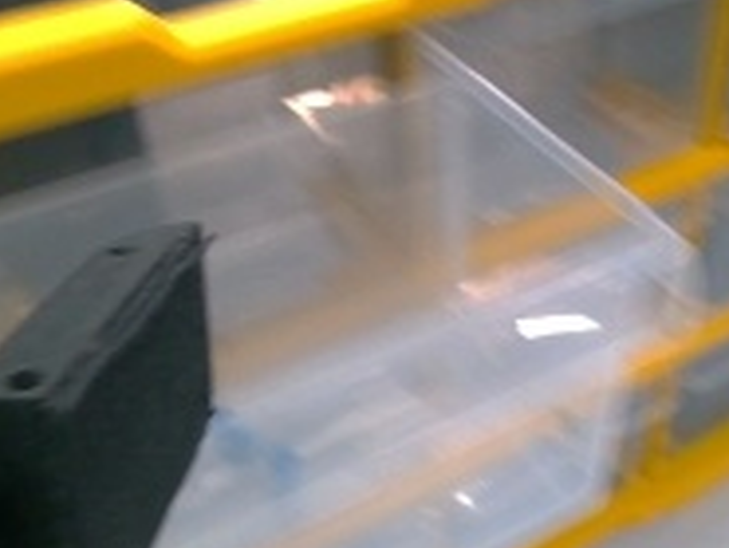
Q: Which of the spot at (120,68) or the spot at (675,455) is the shorter distance from the camera? Answer in a sentence.
A: Depth-wise, of the spot at (120,68) and the spot at (675,455), the nearer is the spot at (120,68).
Q: What is the direct line distance between the spot at (120,68) and the spot at (600,356)? Reply in plain English.
A: Straight-line distance, the spot at (120,68) to the spot at (600,356): 112 mm.
Q: Can you tell how far the spot at (600,356) is from the camera? Answer in a sentence.
A: The z-distance from the camera to the spot at (600,356) is 144 mm.
Q: Would you say the spot at (108,396) is behind the spot at (490,92), depth-wise, from the camera's view? (yes/no)
A: No.
Q: Depth of the spot at (640,68) from the viewer? Answer in a sentence.
A: The distance between the lens and the spot at (640,68) is 268 mm.
Q: What's the camera depth reading for the spot at (675,392)? Answer in a sentence.
A: Measured from the camera, the spot at (675,392) is 368 mm away.
Q: If you measured straight from the spot at (640,68) to the spot at (675,455) with a ruler, what would you get? Answer in a sentence.
A: The vector from the spot at (640,68) to the spot at (675,455) has a length of 234 mm.
Q: Please determine how far apart the spot at (490,92) and the spot at (675,392) are. Answer in a sentence.
A: The direct distance between the spot at (490,92) and the spot at (675,392) works out to 234 mm.
